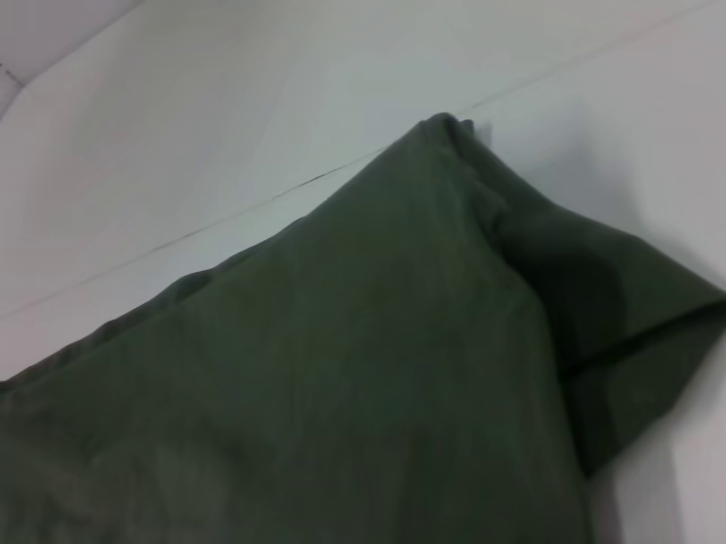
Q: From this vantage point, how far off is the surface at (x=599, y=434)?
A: about 235 millimetres
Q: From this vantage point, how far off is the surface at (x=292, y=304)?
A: about 370 millimetres
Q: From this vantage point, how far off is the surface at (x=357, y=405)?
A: about 297 millimetres
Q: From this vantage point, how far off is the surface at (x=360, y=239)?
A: about 367 millimetres
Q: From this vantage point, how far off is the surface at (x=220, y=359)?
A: about 377 millimetres
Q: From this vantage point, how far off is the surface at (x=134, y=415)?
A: about 393 millimetres
